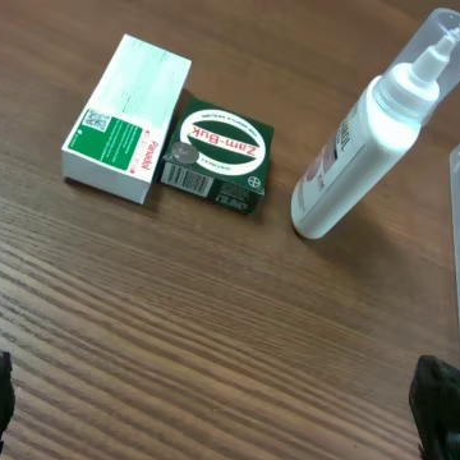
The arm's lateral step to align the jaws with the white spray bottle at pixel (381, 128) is 8.2 centimetres to the right.
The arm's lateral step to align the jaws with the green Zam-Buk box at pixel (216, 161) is 0.2 centimetres to the right.
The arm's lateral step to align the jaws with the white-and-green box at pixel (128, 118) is 5.1 centimetres to the left.
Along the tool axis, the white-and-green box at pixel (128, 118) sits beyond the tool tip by 18.1 centimetres.
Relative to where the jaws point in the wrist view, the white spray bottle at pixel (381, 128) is 2.9 centimetres up.
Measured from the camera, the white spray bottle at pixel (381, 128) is 20.0 centimetres away.
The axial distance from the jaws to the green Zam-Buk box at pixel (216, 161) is 17.5 centimetres.
